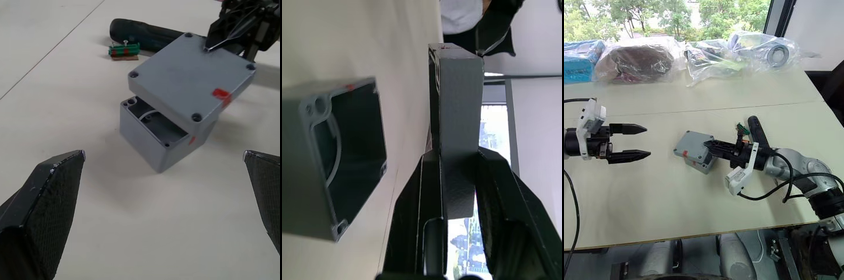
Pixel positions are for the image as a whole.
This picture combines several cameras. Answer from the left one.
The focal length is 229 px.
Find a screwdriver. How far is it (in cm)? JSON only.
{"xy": [142, 34], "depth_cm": 34.9}
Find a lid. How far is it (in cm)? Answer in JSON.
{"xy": [193, 81], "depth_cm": 18.2}
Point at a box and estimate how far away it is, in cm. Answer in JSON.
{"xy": [157, 137], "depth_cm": 20.8}
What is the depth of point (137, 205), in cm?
20.7
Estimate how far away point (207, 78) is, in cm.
18.3
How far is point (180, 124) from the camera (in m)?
0.172
